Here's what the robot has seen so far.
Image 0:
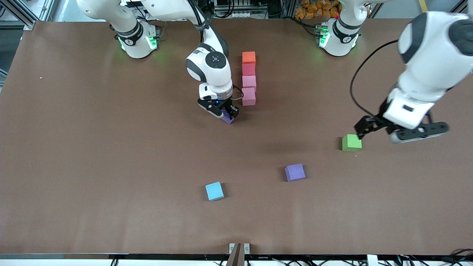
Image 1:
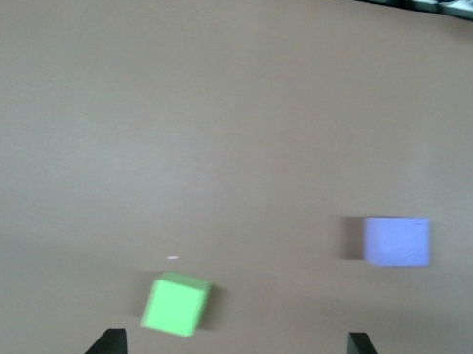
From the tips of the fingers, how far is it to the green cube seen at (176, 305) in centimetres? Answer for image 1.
Roughly 31.6 cm.
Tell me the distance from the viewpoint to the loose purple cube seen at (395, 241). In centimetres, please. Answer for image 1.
Roughly 46.0 cm.
